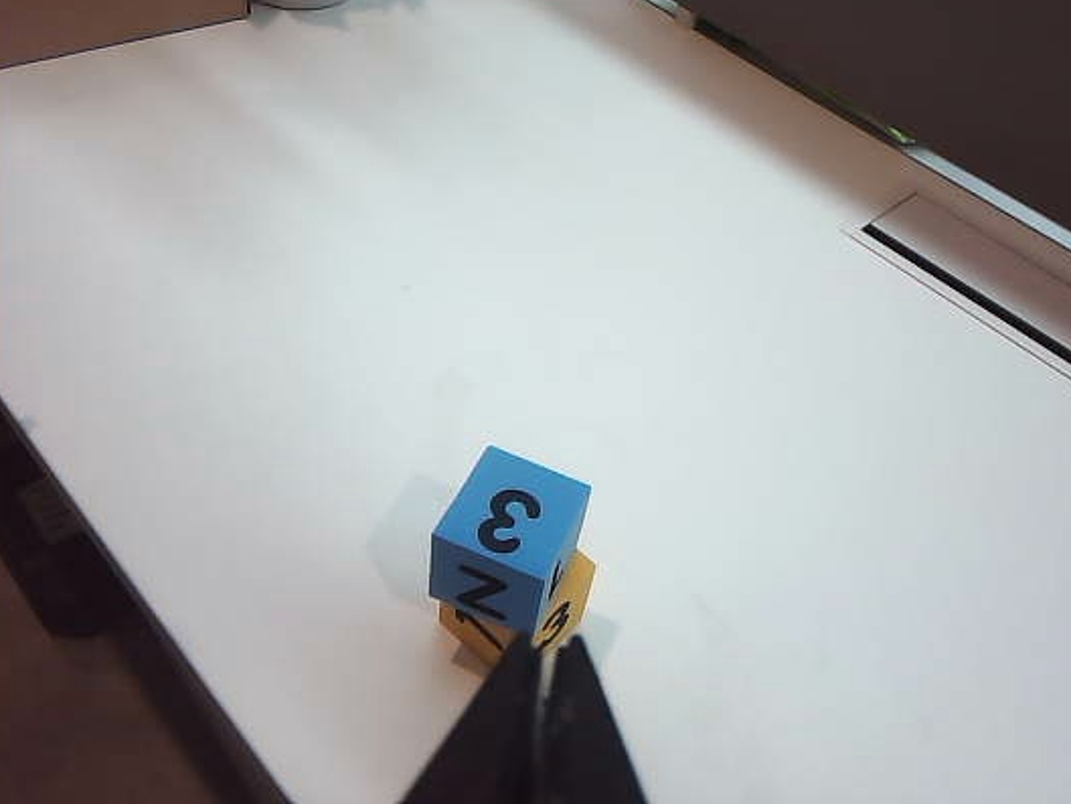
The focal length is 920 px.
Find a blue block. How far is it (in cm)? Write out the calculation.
Pixel: (507, 535)
Opposite edges: (471, 612), (537, 466)
Apparent span = sqrt((537 - 471)^2 + (612 - 466)^2) = 160 px
True span ≈ 6.6 cm
Distance from the camera = focal length * true span / apparent span = 920 * 6.6 / 160 = 38.0 cm
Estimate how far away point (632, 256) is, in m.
0.672
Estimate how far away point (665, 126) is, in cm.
80.8
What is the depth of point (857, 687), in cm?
45.9
